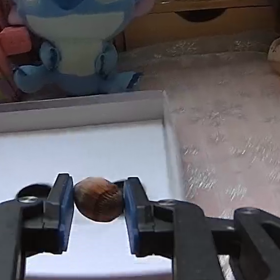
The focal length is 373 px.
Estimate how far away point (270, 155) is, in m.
0.30
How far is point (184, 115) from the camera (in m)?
0.39
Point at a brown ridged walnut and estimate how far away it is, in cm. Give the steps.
Position in the image: (98, 199)
Opposite edges: (97, 222), (100, 177)
Size in the image = sqrt((100 - 97)^2 + (222 - 177)^2) = 45 px
True size ≈ 1.6 cm
Depth = focal length * true size / size in the image = 373 * 1.6 / 45 = 13.3 cm
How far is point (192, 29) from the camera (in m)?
0.53
